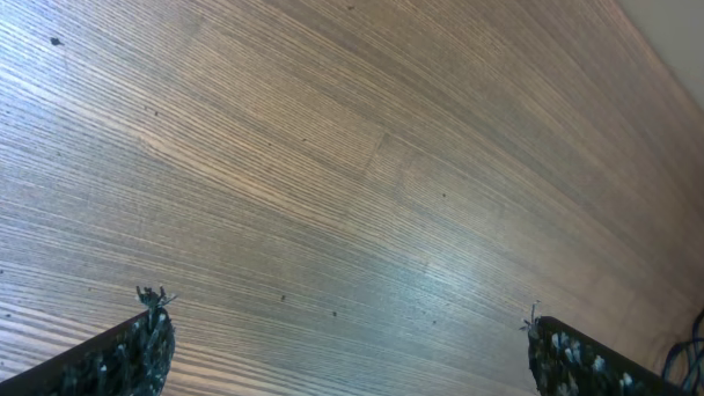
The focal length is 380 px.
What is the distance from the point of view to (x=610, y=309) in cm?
51.1

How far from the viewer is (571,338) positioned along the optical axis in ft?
0.259

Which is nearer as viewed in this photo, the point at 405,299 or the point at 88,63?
the point at 88,63

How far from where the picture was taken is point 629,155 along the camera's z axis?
19.03 inches

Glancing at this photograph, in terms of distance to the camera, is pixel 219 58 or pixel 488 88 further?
pixel 488 88

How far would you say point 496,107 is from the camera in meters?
0.379

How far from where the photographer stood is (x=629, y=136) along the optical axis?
0.478m

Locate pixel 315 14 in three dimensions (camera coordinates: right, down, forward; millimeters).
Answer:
(-28, -143, 292)

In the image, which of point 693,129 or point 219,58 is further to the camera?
point 693,129

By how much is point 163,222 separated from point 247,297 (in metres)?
0.085

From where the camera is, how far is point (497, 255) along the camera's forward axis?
0.406m

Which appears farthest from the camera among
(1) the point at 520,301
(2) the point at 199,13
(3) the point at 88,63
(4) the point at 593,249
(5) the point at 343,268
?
(4) the point at 593,249

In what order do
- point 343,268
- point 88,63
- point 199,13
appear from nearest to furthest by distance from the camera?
point 88,63 → point 199,13 → point 343,268

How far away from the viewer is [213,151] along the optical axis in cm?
27.4

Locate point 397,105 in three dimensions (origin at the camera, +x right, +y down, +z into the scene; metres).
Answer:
(0.041, -0.081, 0.332)

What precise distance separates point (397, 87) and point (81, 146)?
0.240m

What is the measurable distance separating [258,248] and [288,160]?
0.073 meters

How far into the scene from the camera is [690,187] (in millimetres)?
558

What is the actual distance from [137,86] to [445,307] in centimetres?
33.2

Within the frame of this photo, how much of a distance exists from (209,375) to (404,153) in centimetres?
24.5

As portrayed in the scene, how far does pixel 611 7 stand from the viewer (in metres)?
0.433

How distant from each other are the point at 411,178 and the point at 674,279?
0.524 meters

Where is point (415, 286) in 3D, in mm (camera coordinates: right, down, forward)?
(62, 86, 365)
